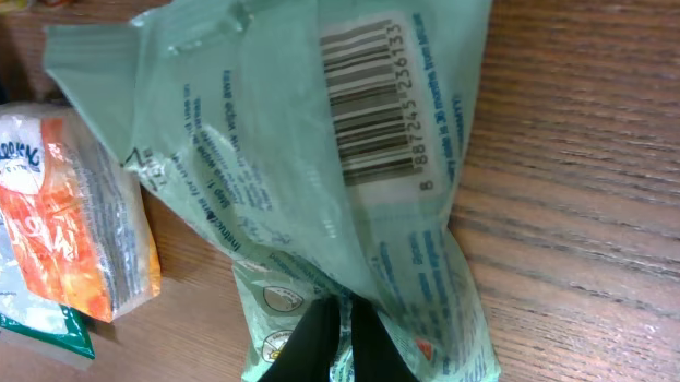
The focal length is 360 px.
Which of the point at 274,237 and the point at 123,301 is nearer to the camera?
the point at 274,237

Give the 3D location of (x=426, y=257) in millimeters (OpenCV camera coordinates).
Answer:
(20, 15, 82)

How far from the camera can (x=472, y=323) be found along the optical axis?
0.328ft

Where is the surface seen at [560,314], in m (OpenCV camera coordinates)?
(0.062, 0.035, 0.099)

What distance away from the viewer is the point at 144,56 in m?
0.083

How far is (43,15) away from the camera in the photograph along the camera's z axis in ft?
0.404

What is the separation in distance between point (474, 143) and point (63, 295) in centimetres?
15.3

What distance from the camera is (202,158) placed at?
0.253 ft

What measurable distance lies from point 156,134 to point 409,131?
0.055 metres

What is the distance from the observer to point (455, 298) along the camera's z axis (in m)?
0.092

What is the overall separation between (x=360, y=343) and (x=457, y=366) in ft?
0.145

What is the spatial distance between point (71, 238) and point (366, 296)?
10.3 centimetres

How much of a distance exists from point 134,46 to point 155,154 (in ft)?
0.094

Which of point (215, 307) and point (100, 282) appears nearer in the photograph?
point (100, 282)

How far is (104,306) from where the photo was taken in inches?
4.99

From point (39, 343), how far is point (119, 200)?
0.511 ft

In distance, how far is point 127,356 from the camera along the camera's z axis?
183mm

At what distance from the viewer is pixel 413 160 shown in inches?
2.93

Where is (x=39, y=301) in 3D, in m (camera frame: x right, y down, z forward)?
(-0.143, 0.053, 0.167)

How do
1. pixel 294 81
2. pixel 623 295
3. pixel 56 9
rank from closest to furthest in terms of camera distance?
1. pixel 294 81
2. pixel 623 295
3. pixel 56 9

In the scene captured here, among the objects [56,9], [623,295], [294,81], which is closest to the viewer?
[294,81]

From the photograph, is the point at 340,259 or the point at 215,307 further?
the point at 215,307

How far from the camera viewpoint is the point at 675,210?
0.268ft
